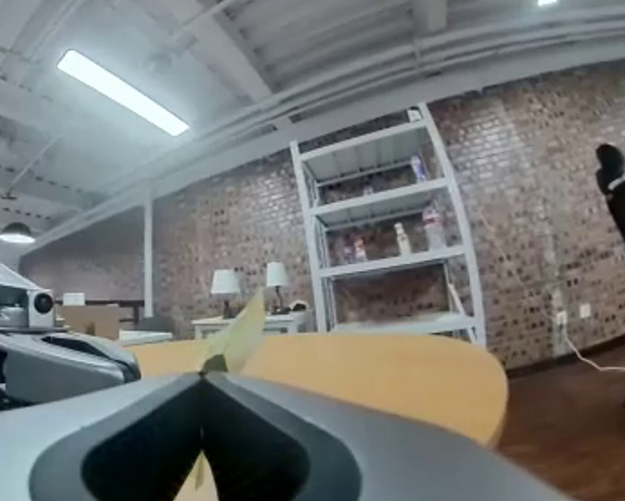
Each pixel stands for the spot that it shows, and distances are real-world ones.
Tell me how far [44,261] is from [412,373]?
6234 millimetres

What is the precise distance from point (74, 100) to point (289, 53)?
213.4 centimetres

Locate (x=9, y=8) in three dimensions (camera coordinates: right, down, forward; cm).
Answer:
(-181.8, -171.3, 64.8)

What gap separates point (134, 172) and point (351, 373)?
135.10 inches

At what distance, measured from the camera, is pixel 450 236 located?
2183mm

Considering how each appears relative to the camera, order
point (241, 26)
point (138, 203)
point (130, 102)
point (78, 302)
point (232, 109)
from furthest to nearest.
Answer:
point (138, 203) → point (232, 109) → point (241, 26) → point (130, 102) → point (78, 302)

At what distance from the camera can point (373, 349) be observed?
2.049ft

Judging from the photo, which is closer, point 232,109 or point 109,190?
point 232,109

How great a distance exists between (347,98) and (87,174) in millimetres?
3606

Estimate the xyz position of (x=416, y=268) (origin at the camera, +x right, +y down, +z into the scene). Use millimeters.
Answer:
(825, 143, 2276)

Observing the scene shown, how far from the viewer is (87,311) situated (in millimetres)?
658

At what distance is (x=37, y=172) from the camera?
7.931 ft

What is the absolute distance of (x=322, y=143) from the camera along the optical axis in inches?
103.00

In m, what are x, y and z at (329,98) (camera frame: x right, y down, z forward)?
(0.226, -1.346, 2.356)

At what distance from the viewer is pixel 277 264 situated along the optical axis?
193.5 cm

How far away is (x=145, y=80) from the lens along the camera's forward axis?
6.175ft

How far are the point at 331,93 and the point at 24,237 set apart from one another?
419.5 centimetres

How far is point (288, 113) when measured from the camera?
2.425 meters

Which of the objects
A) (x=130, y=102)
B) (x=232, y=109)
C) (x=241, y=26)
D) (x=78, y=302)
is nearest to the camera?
(x=78, y=302)

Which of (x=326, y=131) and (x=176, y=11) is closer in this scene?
(x=176, y=11)

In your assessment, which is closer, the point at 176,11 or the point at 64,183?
the point at 176,11

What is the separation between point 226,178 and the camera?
2.804 m

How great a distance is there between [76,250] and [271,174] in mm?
3682
